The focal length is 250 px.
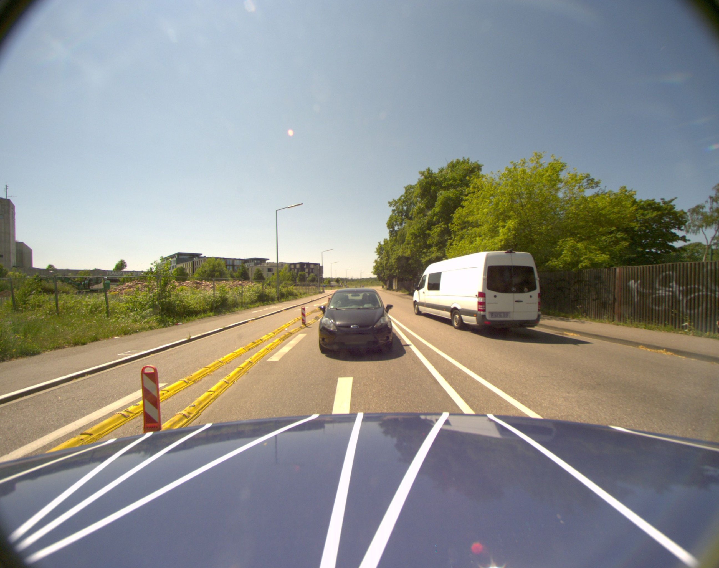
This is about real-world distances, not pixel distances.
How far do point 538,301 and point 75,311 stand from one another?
759 inches

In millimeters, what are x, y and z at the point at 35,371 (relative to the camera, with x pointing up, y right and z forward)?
(-1705, -6596, 5110)

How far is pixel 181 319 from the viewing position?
11184 mm

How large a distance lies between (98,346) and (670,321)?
1675 cm

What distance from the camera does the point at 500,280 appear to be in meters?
6.55

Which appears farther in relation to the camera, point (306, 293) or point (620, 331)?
point (306, 293)

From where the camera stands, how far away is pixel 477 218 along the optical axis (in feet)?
47.5

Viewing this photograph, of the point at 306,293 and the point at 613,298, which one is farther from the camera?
the point at 306,293

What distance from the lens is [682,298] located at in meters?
7.39

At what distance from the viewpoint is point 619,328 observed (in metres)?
8.68

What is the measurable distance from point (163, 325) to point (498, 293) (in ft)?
37.9

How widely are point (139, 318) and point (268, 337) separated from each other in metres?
5.52

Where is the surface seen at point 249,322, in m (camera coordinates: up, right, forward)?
(-1.63, -5.03, 11.39)

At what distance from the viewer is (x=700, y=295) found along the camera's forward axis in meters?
7.06

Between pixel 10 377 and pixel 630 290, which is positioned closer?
pixel 10 377

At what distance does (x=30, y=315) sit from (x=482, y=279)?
66.3 ft

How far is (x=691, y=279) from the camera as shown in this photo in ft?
23.7

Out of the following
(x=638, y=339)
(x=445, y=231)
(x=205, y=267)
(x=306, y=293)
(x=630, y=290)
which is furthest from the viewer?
(x=205, y=267)

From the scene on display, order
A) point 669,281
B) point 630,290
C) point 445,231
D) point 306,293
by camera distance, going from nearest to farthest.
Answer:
point 669,281 < point 630,290 < point 445,231 < point 306,293

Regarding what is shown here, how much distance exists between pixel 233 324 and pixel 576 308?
580 inches

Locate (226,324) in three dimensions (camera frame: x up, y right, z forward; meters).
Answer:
(-1.63, -5.85, 11.01)

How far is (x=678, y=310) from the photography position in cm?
751

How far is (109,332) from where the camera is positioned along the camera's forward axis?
26.0 ft
